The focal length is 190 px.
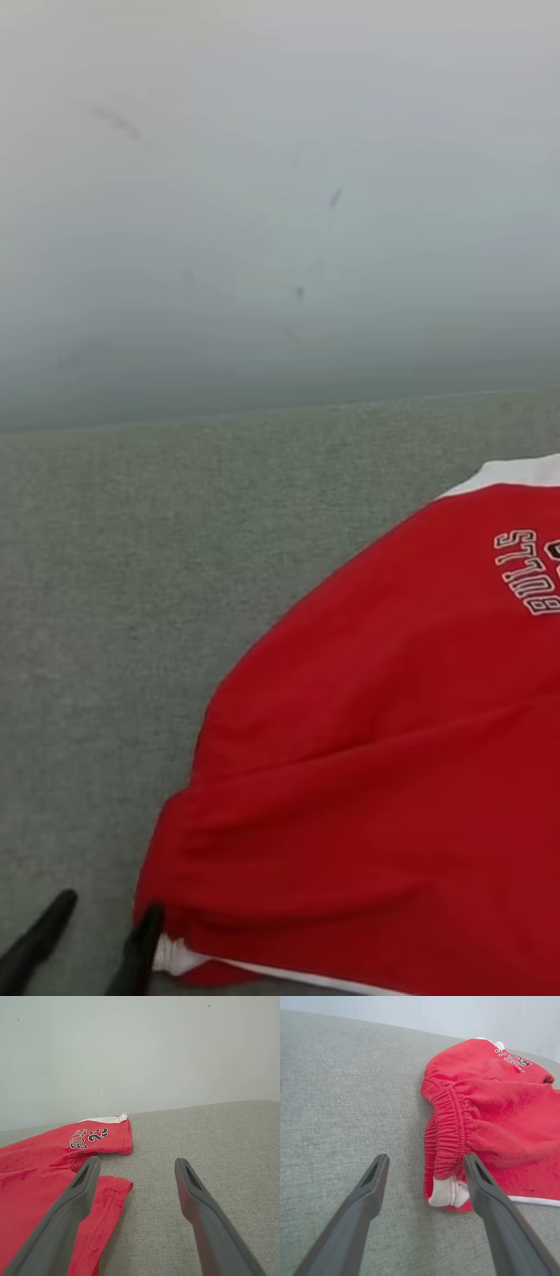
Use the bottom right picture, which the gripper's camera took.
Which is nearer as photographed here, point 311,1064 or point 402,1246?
point 402,1246

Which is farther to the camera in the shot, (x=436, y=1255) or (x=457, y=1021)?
(x=457, y=1021)

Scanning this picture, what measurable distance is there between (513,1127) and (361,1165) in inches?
5.06

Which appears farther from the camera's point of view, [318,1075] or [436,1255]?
[318,1075]

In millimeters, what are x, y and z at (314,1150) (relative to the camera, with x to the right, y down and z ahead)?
(-63, 9, 115)

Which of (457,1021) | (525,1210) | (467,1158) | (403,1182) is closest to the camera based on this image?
(467,1158)

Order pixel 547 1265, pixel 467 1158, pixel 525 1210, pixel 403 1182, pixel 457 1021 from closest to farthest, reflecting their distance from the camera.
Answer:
pixel 547 1265, pixel 467 1158, pixel 403 1182, pixel 525 1210, pixel 457 1021

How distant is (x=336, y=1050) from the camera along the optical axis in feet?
0.612

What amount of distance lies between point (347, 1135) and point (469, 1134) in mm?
80

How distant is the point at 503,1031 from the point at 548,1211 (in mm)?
764

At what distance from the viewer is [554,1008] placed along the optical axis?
2.288 feet

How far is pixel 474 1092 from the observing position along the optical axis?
15.5 cm

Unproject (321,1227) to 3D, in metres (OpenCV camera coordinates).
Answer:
(-0.047, 0.044, 0.092)

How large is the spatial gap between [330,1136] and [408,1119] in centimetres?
5.9

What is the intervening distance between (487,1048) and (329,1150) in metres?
0.259

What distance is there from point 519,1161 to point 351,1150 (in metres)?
0.123

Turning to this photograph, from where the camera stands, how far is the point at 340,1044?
0.641ft

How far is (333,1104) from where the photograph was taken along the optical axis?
0.457ft

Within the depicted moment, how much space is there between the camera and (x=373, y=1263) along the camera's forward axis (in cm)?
8.9

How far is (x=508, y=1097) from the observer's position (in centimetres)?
16.8

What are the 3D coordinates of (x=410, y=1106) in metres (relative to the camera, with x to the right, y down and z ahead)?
(-0.009, -0.025, 0.165)

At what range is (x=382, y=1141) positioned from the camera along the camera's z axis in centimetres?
13.3

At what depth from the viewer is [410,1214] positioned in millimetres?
109
